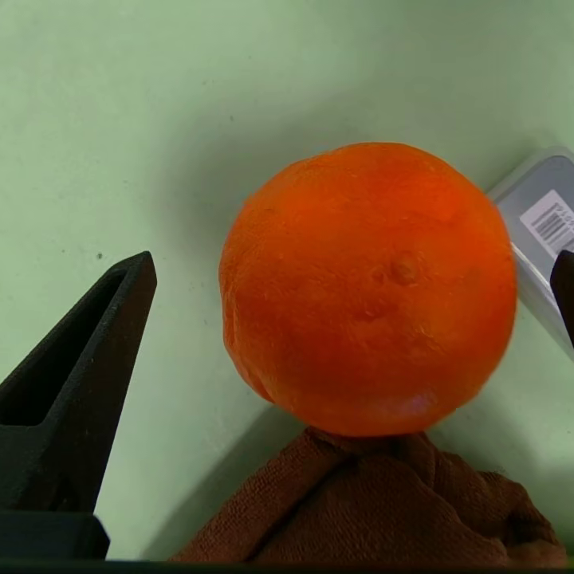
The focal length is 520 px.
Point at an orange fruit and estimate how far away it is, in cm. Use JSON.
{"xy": [368, 265], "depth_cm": 10.1}
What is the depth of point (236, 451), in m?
0.183
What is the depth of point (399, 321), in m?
0.102
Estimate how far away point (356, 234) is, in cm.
10.2
